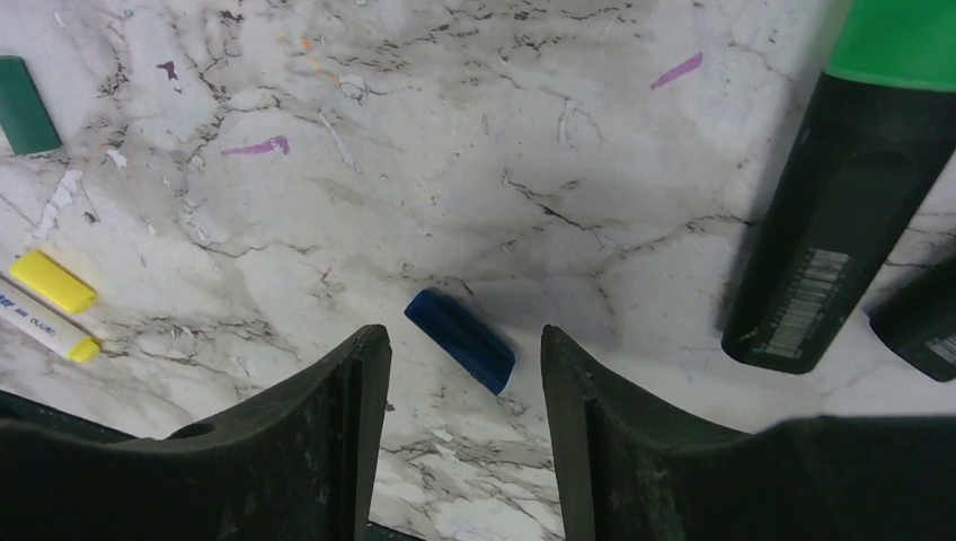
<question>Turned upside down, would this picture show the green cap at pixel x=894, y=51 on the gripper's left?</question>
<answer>yes</answer>
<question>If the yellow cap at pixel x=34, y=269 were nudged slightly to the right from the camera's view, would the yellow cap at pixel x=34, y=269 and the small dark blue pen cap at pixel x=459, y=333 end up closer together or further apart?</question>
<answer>closer together</answer>
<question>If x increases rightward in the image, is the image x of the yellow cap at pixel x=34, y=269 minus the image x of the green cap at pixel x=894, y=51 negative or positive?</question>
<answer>negative</answer>
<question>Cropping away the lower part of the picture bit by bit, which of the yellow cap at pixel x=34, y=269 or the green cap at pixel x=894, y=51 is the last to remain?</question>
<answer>the green cap</answer>
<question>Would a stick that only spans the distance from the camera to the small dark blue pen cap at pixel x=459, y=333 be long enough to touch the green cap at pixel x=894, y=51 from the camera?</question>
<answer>yes</answer>
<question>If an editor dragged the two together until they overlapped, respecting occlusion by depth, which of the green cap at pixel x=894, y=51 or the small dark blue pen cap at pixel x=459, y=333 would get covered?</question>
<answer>the small dark blue pen cap</answer>
